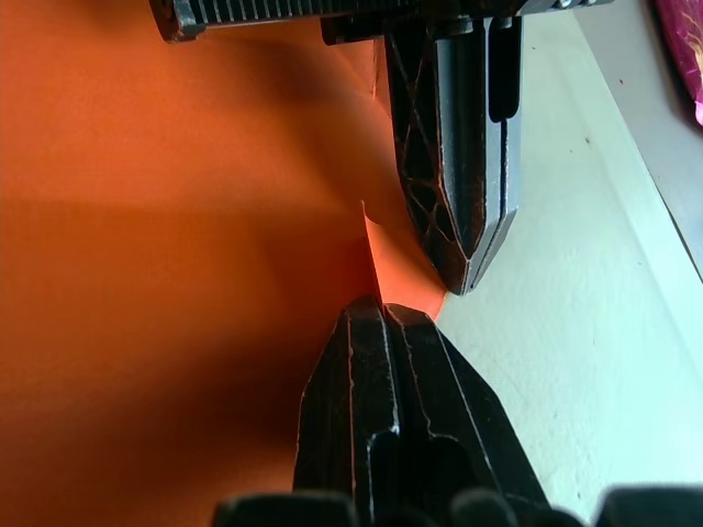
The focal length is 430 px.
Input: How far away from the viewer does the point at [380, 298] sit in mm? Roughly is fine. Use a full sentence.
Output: The point at [380, 298] appears at a camera distance of 106 mm.
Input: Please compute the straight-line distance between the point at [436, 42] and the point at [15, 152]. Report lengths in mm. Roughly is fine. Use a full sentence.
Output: The segment joining the point at [436, 42] and the point at [15, 152] has a length of 87 mm.
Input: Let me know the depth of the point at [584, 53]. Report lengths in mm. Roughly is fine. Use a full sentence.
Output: The point at [584, 53] appears at a camera distance of 225 mm.
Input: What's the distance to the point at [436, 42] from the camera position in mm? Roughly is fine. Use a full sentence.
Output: The range from the camera to the point at [436, 42] is 88 mm.
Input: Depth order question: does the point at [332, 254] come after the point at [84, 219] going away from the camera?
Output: Yep.
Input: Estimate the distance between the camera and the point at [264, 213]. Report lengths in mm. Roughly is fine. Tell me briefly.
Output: The scene depth at the point at [264, 213] is 104 mm.
